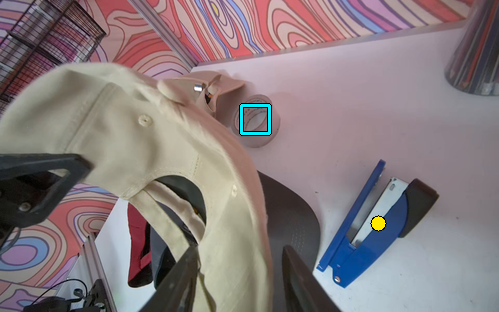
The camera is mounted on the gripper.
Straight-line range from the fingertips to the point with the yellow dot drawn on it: 0.197 m.
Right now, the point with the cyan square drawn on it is 0.354 m from the gripper tips.
